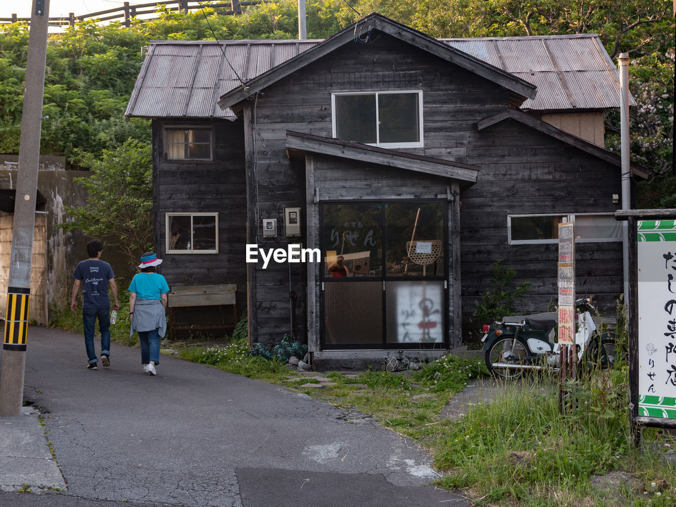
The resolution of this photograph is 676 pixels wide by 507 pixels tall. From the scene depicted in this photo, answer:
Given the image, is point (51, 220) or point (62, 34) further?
point (62, 34)

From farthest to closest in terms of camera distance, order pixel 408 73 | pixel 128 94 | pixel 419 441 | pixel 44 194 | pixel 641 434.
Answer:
pixel 128 94
pixel 44 194
pixel 408 73
pixel 419 441
pixel 641 434

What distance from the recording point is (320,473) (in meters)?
5.51

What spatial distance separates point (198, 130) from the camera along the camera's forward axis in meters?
15.4

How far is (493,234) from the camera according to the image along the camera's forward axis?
13466 millimetres

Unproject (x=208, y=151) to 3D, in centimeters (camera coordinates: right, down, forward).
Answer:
(-300, -235, 1551)

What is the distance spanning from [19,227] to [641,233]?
6.03 m

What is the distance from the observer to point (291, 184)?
501 inches

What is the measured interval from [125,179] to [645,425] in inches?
578

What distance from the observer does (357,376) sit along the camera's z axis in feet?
34.3

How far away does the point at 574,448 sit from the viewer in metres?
5.36

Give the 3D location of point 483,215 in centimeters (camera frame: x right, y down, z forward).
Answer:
(294, -77, 1350)

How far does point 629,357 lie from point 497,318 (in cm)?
735

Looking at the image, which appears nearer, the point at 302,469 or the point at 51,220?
the point at 302,469

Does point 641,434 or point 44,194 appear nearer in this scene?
point 641,434

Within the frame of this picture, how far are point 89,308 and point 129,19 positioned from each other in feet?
103

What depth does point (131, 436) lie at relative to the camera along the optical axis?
6343 mm

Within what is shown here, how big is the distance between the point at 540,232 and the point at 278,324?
218 inches

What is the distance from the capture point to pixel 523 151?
13.4 meters

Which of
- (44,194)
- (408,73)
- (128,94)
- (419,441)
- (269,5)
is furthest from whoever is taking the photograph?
(269,5)

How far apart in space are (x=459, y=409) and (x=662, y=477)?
293cm

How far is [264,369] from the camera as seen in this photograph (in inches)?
434

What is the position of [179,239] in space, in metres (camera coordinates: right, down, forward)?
(-3.63, -0.31, 15.39)
